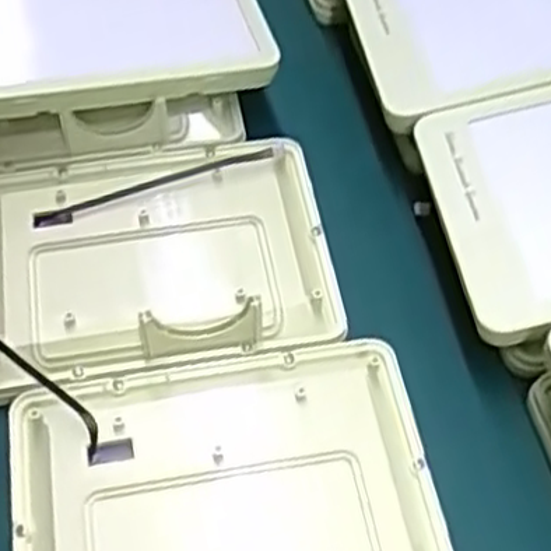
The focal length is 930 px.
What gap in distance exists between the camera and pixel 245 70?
371 millimetres

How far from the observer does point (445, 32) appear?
1.368 ft

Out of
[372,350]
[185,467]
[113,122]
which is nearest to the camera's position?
[185,467]

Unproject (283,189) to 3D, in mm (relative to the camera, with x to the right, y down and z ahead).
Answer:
(3, -34, 372)

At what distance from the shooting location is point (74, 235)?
346mm

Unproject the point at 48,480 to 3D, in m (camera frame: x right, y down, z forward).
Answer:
(-0.073, 0.066, 0.296)

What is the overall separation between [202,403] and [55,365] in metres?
0.05

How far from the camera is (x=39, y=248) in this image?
0.34 meters

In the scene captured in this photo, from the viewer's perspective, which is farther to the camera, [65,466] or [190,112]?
[190,112]

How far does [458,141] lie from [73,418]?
0.570ft

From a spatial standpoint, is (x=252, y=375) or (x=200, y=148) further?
(x=200, y=148)

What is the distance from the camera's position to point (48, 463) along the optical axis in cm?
29.8

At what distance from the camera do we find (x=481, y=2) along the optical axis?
41.9 centimetres

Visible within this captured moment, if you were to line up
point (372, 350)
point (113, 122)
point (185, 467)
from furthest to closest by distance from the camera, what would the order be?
1. point (113, 122)
2. point (372, 350)
3. point (185, 467)

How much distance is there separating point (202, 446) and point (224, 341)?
0.04 meters

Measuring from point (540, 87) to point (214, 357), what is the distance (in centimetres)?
16.1

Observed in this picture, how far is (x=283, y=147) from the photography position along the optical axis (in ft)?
1.23

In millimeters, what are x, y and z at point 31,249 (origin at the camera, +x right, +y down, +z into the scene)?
(-91, -10, 345)

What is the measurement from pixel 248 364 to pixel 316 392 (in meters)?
0.03

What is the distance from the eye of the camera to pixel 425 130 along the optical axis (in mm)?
363

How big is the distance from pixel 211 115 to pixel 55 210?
79mm

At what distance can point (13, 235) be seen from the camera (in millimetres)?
349

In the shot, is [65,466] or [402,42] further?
[402,42]
